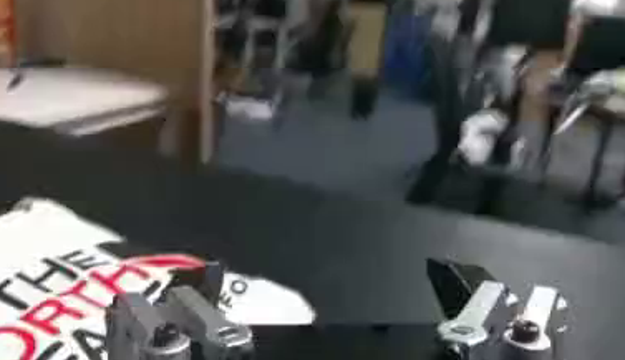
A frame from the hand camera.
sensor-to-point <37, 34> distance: 1.68 m
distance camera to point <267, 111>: 4.58 m
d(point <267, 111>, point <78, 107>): 3.60 m
